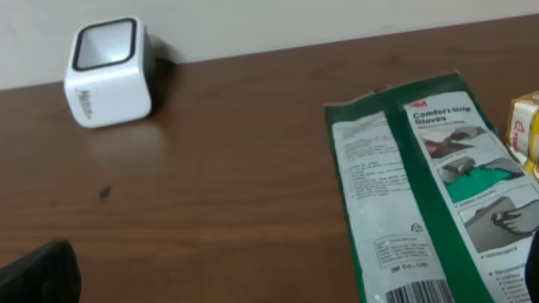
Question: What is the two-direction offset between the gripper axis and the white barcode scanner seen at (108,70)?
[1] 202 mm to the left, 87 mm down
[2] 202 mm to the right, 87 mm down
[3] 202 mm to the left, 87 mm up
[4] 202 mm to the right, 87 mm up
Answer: 1

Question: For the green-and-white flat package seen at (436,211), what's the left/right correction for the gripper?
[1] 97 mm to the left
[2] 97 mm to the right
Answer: 2

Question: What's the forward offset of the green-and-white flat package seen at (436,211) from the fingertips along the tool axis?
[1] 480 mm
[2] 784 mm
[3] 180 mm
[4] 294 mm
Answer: 3

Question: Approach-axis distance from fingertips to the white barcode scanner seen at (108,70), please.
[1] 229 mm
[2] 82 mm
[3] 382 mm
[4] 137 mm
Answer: 3

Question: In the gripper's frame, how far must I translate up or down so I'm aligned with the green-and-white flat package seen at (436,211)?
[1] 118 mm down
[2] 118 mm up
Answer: 1

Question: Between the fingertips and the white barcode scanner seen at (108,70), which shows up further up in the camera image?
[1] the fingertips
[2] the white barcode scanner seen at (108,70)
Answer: 2

